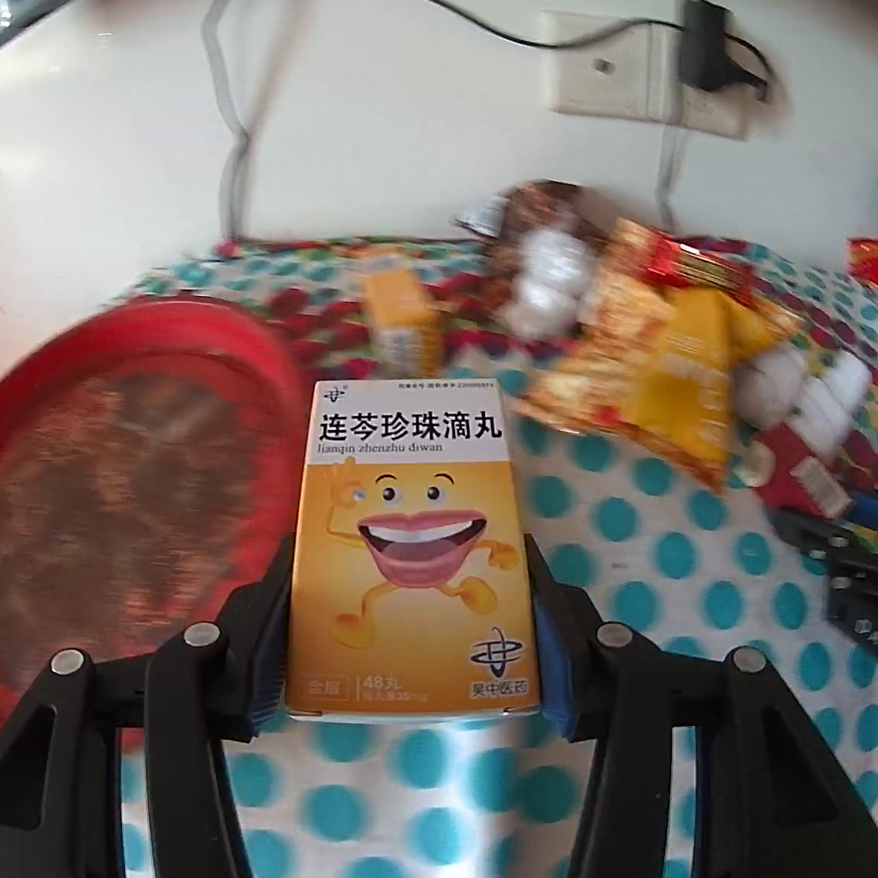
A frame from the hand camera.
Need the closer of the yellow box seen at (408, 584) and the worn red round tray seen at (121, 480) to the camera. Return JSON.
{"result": "yellow box"}
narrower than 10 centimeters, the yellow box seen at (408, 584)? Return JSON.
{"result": true}
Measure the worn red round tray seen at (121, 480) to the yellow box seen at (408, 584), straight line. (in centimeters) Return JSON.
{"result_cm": 23.2}
